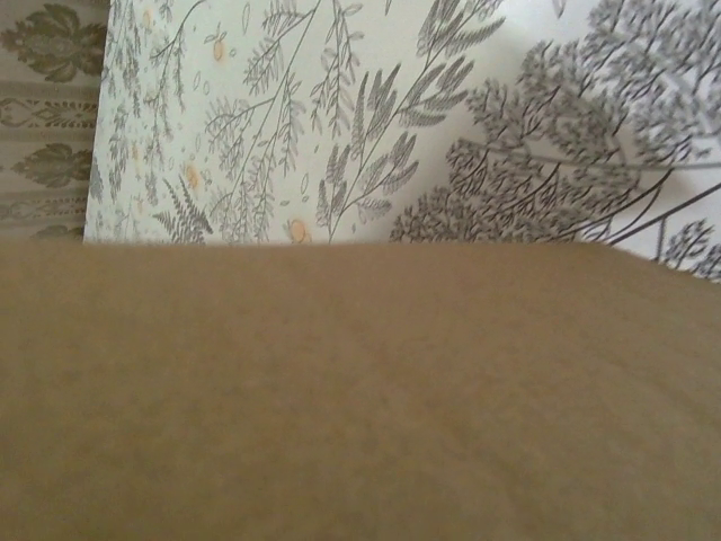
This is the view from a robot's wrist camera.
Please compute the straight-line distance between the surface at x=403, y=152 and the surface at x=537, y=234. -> 2 inches
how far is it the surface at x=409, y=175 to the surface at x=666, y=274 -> 3 inches
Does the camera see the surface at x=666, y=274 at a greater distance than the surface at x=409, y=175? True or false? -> false
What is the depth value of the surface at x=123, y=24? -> 11 inches
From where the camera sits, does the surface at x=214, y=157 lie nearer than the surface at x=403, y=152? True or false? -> false
